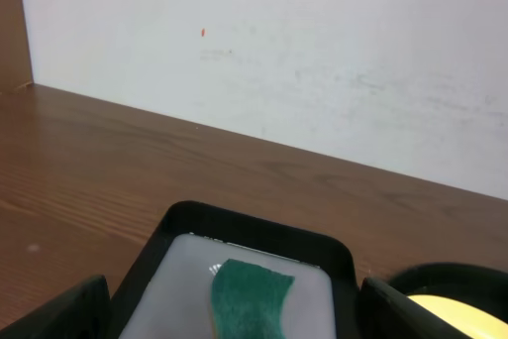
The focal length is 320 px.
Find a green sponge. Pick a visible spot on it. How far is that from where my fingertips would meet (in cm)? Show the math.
Where the fingertips would meet: pixel (231, 293), depth ≈ 9.5 cm
Green sponge: pixel (250, 288), depth ≈ 26.9 cm
Ahead = object depth - fingertip depth = 26.9 - 9.5 = 17.4 cm
Right of the fingertips ≈ 1.4 cm
Down from the fingertips ≈ 5.8 cm
Total distance = √(ahead² + right² + down²) = √(17.4² + 1.4² + 5.8²) = 18.4 cm
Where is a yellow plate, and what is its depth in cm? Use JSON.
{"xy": [472, 321], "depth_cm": 29.7}
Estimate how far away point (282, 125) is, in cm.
59.8
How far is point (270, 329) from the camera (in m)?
0.243
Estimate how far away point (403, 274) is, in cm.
34.1
